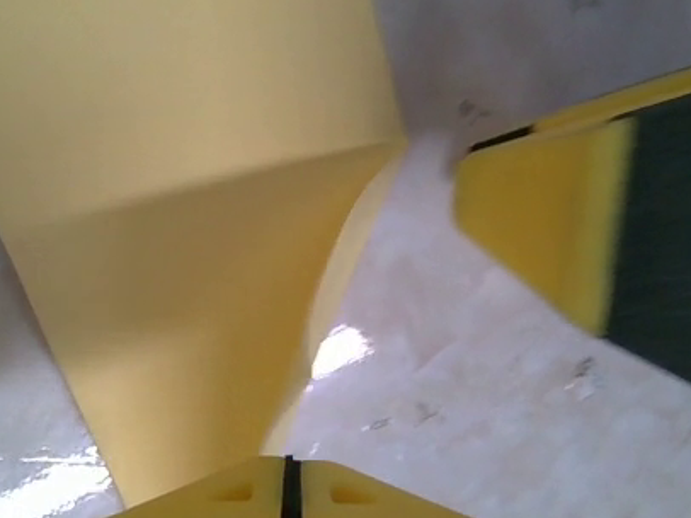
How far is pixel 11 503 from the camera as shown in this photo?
12.8cm

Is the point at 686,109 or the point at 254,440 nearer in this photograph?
the point at 686,109

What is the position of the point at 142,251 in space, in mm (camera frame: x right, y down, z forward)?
(-42, -2, 137)

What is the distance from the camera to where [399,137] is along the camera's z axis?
0.169 m

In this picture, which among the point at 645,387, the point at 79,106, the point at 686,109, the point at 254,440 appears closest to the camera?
the point at 686,109

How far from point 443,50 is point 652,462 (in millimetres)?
166

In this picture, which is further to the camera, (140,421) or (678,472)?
(678,472)

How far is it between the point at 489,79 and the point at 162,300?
0.343 ft

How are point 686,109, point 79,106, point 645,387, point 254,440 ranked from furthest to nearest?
point 645,387 > point 254,440 > point 79,106 > point 686,109

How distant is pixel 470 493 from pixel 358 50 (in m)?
0.128

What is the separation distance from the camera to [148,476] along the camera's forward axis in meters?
0.144

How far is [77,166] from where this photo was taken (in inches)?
5.02

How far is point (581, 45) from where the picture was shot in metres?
0.199

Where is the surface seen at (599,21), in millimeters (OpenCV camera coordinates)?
(75, -70, 203)

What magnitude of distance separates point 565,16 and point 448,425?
12.0 centimetres

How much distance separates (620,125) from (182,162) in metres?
0.083

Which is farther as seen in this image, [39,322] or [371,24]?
[371,24]

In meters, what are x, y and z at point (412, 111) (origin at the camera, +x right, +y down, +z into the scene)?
(0.017, -0.037, 0.170)

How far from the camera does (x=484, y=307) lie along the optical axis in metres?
0.191

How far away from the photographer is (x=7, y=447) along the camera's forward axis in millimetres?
127

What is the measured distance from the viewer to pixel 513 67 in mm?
186

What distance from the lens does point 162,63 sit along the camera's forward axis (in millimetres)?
134
